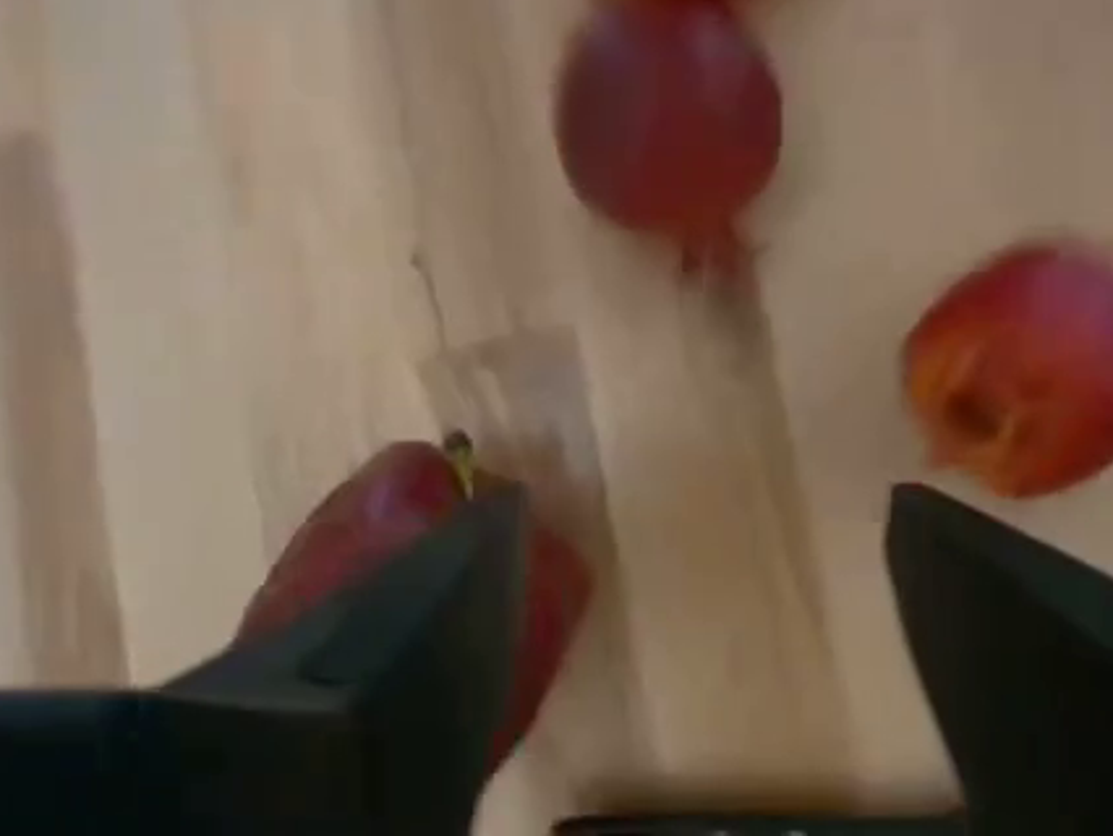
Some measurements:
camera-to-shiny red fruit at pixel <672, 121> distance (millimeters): 150
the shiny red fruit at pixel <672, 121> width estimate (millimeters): 43
